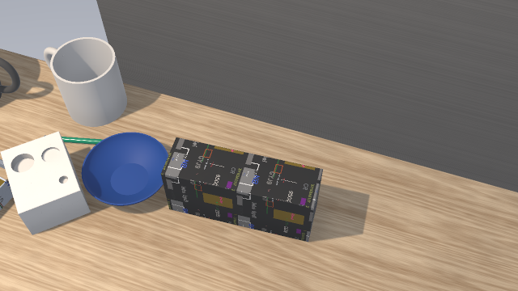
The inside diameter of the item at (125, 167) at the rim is 10.1 centimeters.
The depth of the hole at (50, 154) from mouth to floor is 0.4 centimeters.
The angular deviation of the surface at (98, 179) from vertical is 53°.
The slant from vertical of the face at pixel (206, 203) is 0°.
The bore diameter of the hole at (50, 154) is 2.2 centimeters.
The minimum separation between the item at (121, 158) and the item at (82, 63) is 4.3 centimeters.
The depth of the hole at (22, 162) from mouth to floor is 1.1 centimeters.
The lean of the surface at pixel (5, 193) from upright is 0°.
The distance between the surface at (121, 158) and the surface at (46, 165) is 9.4 centimeters.
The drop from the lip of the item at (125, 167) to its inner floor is 2.7 centimeters.
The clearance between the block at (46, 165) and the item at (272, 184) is 9.3 centimeters.
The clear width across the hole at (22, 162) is 2.6 centimeters.
